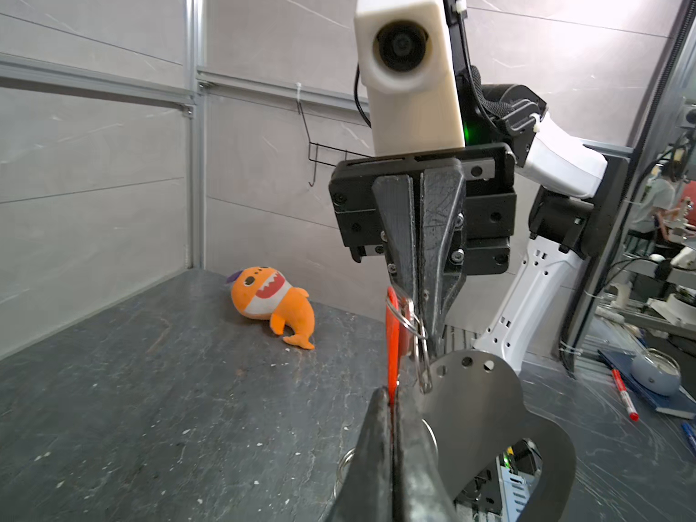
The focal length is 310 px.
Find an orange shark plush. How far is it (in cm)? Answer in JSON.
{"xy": [264, 296], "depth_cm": 65.4}
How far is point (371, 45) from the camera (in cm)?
11.2
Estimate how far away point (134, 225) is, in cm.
69.0
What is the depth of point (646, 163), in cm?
61.2
